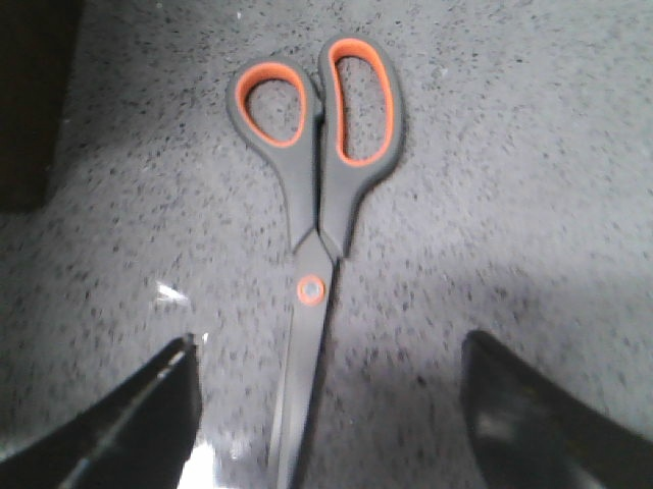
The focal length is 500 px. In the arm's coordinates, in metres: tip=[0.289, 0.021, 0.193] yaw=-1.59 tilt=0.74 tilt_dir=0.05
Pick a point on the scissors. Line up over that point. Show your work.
Scissors: at (337, 178)
Going straight down, the gripper lands at: (346, 393)
Offset right in the picture ≈ -0.001 m
Offset up in the picture ≈ 0.086 m
Picture right, in the arm's axes = (cos(yaw), sin(yaw)) = (cos(-1.59), sin(-1.59)) = (-0.019, -1.000)
Picture up, in the arm's axes = (-sin(yaw), cos(yaw)) = (1.000, -0.019)
Move = offset right * picture right + offset up * picture up = -0.001 * (-0.019, -1.000) + 0.086 * (1.000, -0.019) = (0.086, -0.001) m
Target = tip + move = (0.289, 0.021) + (0.086, -0.001) = (0.375, 0.020) m
Length of the move = sqrt(0.086^2 + (-0.001)^2) = 0.086 m
Lined up before the move (within 0.02 m)? 0.086 >= 0.02, so no
